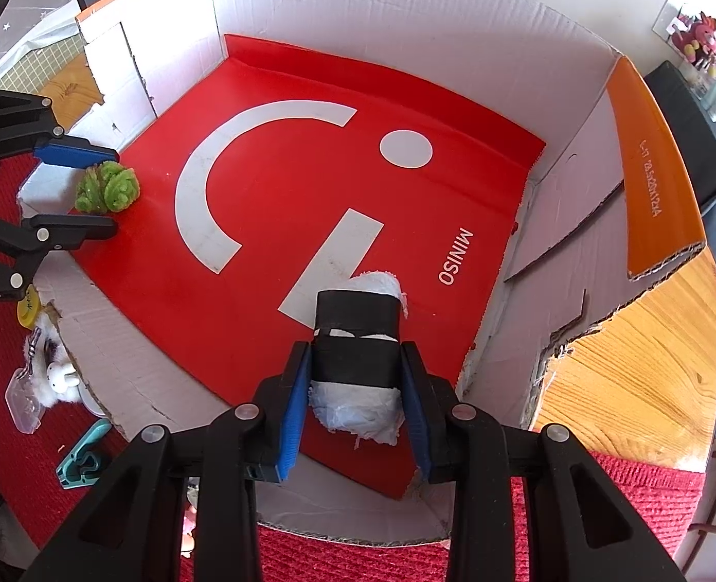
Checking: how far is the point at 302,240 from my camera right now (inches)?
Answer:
about 6.0 inches
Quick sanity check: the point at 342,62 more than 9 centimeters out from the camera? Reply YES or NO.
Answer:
YES
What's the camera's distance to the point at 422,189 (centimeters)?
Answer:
about 16.7 centimeters
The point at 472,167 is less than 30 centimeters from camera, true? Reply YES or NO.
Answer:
YES
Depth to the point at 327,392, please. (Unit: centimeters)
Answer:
about 10.5 centimeters
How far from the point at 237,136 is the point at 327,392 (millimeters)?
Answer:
about 164 millimeters
